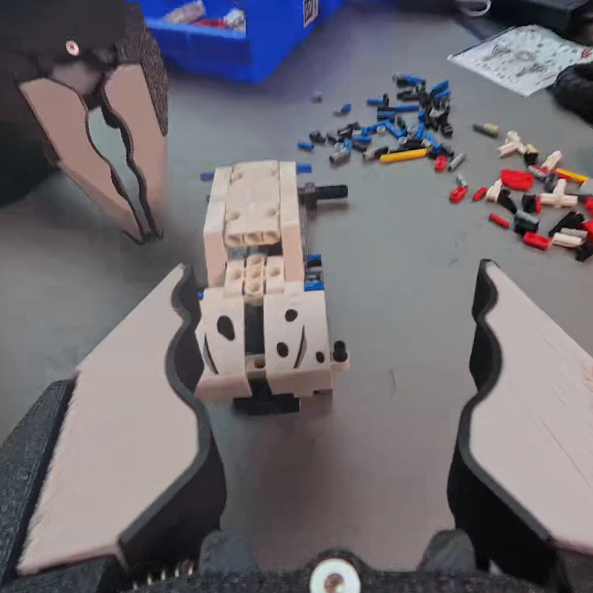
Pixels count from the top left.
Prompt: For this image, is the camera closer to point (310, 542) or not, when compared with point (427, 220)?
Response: Yes

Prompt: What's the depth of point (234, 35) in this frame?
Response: 41.1 cm

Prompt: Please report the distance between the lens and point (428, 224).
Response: 30.3 cm

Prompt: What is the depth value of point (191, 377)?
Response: 10.5 cm

